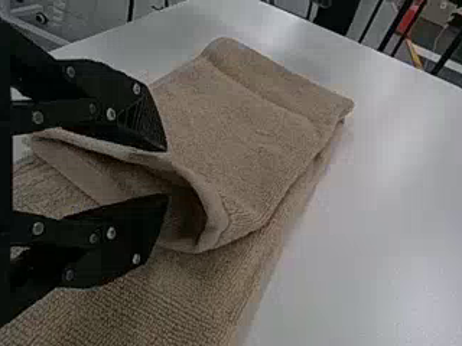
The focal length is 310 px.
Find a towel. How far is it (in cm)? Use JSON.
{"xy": [251, 118], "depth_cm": 29.6}
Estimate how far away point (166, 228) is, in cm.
18.7
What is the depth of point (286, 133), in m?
0.29
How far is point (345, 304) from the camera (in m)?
0.20
